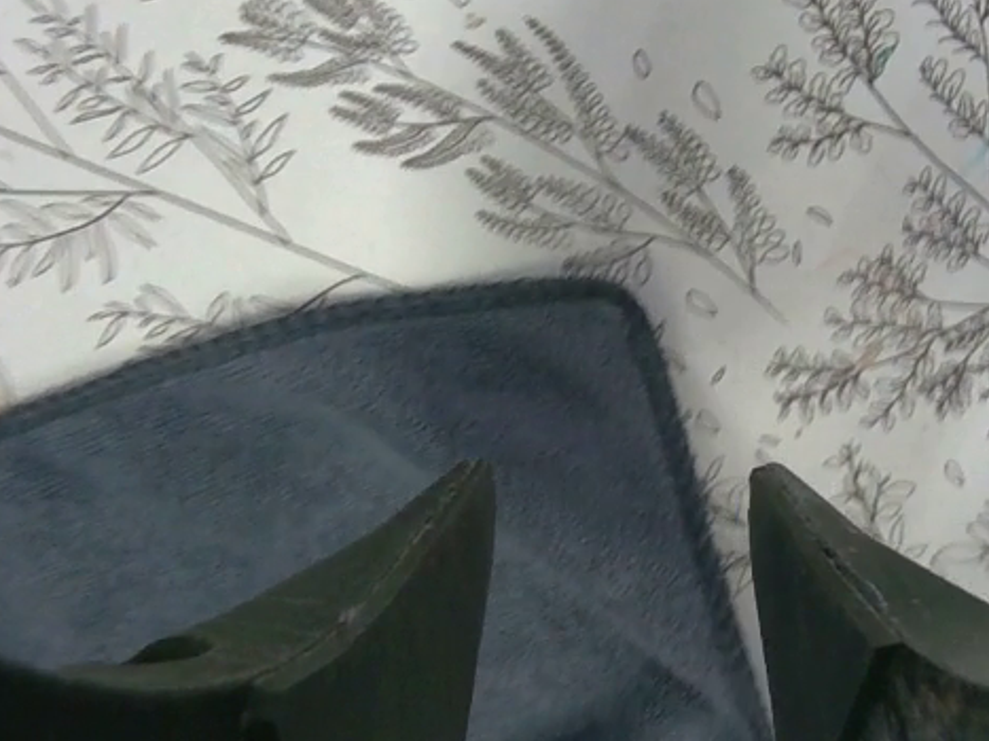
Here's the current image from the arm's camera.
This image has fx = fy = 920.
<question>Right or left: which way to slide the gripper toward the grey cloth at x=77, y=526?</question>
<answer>left</answer>
